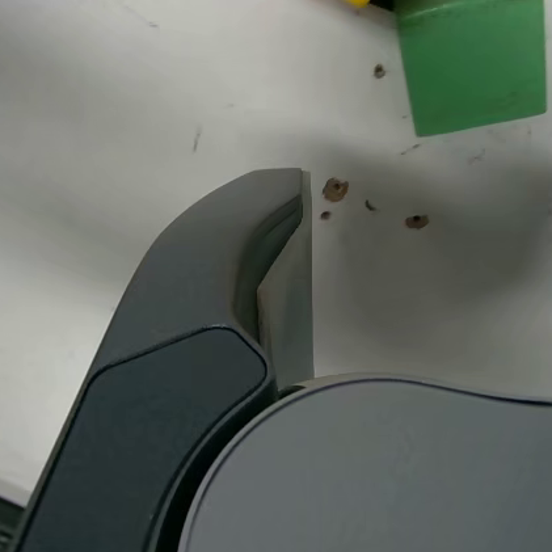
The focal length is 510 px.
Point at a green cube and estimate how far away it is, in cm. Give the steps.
Location: (470, 22)
Edges: (402, 58), (543, 34)
Span in pixels = √((543 - 402)² + (58 - 34)²) = 143 px
Real span ≈ 3.9 cm
Distance = focal length × real span / span in pixels = 510 × 3.9 / 143 = 13.9 cm
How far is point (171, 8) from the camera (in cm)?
19.1
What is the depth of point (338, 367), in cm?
29.7
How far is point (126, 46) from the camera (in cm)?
20.2
